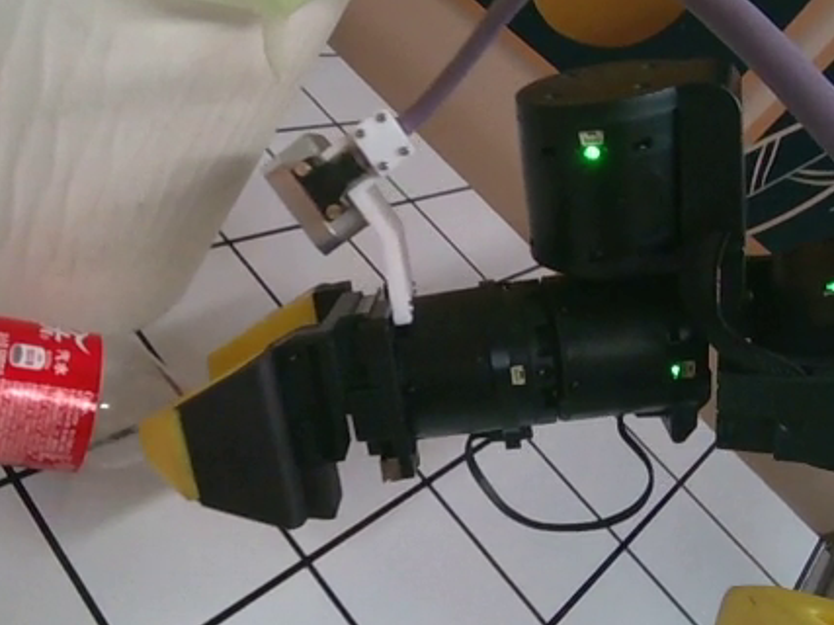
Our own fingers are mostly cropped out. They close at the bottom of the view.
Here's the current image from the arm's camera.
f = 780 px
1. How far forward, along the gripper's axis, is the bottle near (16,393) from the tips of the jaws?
~19.3 cm
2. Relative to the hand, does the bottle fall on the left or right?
Left
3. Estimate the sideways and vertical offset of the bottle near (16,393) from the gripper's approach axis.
Left: 12.3 cm and down: 8.1 cm
